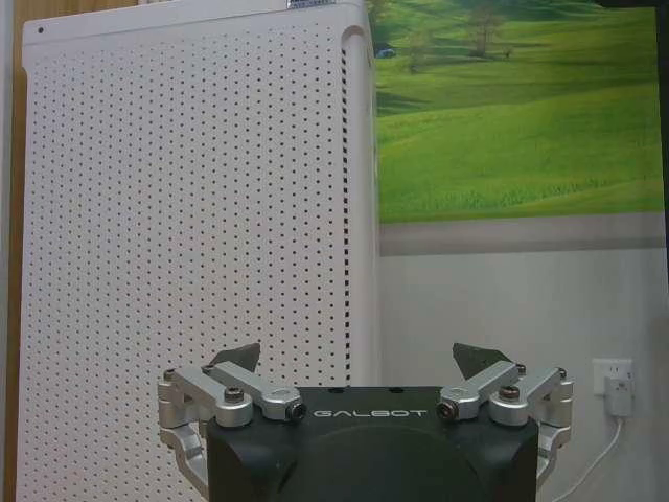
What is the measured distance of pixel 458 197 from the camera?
40.95 inches

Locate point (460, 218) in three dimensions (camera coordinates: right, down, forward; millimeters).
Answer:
(317, -104, 1037)

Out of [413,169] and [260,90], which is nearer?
[260,90]

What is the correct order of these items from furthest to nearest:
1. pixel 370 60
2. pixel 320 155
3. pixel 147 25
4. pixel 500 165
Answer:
pixel 500 165, pixel 370 60, pixel 147 25, pixel 320 155

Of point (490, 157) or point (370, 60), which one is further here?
point (490, 157)

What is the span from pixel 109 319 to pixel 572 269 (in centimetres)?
98.3

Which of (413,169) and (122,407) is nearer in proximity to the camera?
(122,407)

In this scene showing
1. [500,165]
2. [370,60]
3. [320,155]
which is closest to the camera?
[320,155]

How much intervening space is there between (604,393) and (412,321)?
465 mm

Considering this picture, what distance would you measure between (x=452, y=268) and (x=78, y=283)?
2.622 feet

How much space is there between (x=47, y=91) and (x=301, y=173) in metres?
0.45

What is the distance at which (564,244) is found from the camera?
0.99 metres

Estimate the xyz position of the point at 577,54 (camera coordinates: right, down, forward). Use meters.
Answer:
(0.595, -0.501, 0.997)

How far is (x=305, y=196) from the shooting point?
569mm

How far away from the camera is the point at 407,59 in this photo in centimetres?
107.7

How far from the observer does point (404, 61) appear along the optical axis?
3.540 ft

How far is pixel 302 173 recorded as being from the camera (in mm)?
571

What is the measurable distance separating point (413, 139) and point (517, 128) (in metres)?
0.26

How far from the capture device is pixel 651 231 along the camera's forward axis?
0.95 meters

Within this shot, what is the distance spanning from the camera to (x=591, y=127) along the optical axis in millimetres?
986

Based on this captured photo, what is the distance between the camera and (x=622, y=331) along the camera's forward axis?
958 mm

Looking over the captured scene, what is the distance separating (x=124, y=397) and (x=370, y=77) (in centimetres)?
62.8

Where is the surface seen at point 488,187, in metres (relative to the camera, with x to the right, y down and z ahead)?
(0.386, -0.179, 1.027)
